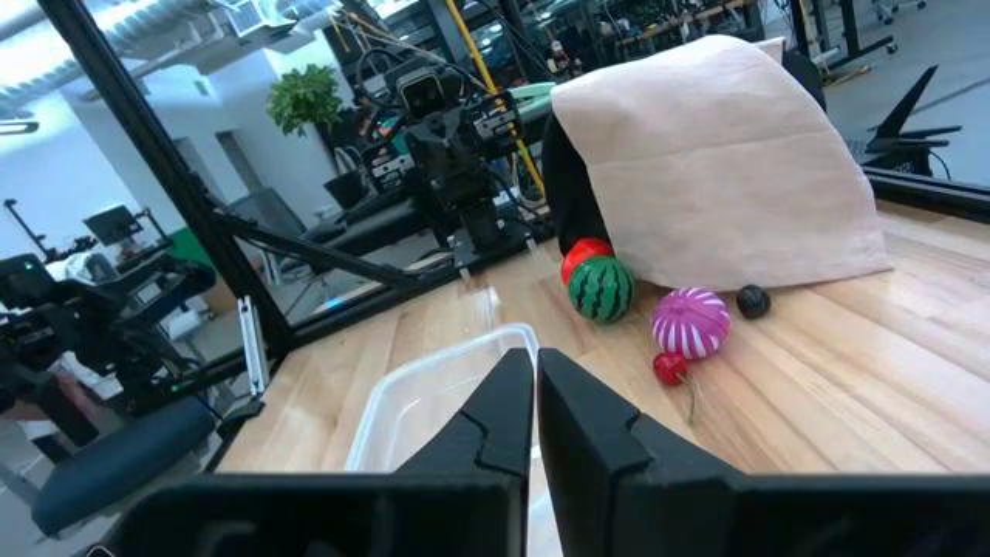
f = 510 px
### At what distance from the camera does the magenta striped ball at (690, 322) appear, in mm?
363 millimeters

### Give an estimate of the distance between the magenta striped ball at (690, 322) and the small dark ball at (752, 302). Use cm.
6.6 centimeters

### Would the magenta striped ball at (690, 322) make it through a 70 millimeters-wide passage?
yes

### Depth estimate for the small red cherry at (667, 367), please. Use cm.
36.0 centimeters

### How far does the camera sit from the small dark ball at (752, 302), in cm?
38.9 centimeters

